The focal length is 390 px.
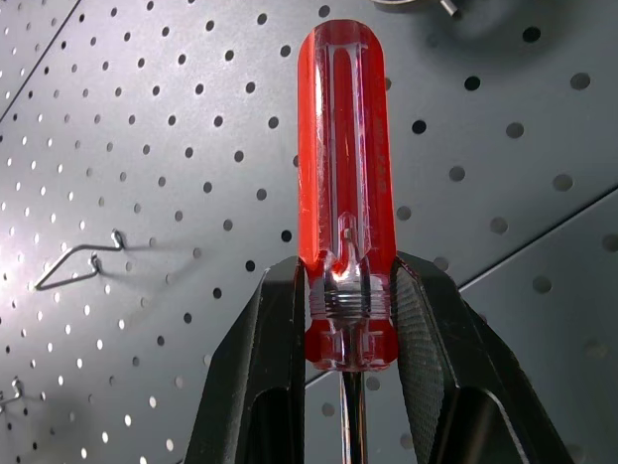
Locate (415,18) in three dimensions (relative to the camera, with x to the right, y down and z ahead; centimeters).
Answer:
(4.3, -8.8, 15.9)

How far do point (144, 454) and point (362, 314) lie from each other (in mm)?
198

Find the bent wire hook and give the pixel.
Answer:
(77, 267)

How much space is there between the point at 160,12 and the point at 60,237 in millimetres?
162

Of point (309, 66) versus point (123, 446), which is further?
point (123, 446)

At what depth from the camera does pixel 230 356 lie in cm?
6.8

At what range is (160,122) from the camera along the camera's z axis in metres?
0.226

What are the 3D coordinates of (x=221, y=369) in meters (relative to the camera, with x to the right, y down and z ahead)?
(-0.015, 0.023, 0.066)

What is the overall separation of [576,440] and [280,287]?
0.388 feet

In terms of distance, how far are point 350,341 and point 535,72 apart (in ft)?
0.395

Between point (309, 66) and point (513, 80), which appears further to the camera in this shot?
point (513, 80)

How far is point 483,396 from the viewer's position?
0.194 ft

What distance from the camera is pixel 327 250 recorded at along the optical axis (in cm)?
9.7

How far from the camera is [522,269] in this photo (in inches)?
5.38

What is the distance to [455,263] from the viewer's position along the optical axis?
0.484 feet

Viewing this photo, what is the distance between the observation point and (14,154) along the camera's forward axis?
29.8cm

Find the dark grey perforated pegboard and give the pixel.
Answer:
[190, 142]

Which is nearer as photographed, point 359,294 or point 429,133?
point 359,294

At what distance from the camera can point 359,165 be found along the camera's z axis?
0.326ft
